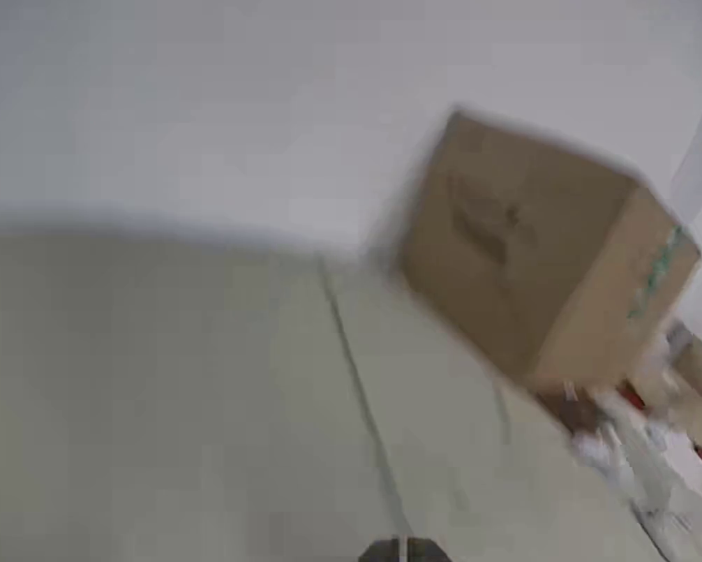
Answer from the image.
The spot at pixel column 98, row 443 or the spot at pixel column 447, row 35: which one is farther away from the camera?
spot at pixel column 447, row 35
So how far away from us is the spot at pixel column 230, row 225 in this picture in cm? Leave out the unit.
98.7
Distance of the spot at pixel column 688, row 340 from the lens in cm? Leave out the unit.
128.9
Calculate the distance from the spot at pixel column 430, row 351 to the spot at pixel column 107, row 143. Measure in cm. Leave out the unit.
84.3
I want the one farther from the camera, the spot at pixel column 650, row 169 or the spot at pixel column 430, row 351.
spot at pixel column 650, row 169
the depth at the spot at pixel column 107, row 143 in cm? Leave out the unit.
77.4
